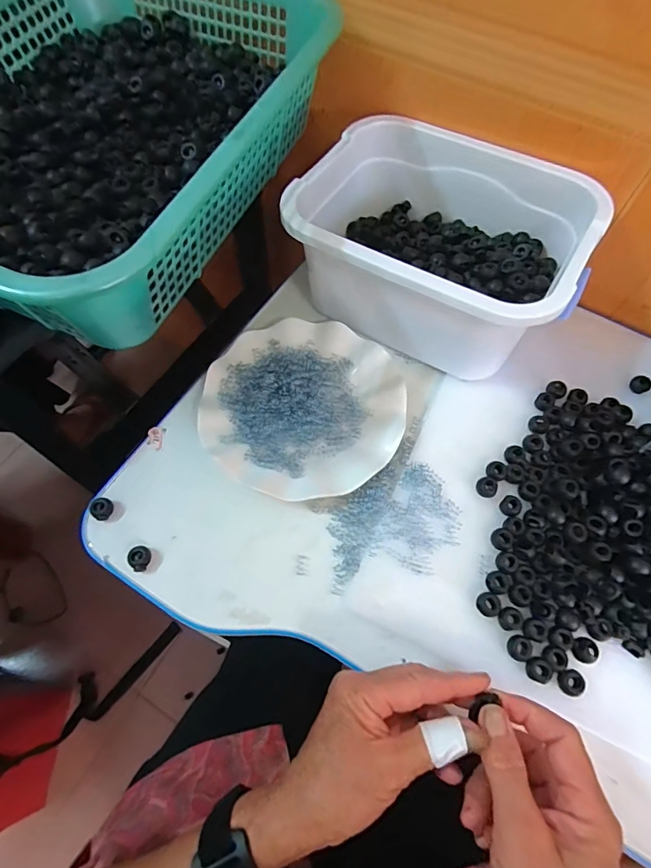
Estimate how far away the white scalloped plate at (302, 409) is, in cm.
42.2
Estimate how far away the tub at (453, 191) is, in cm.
43.4
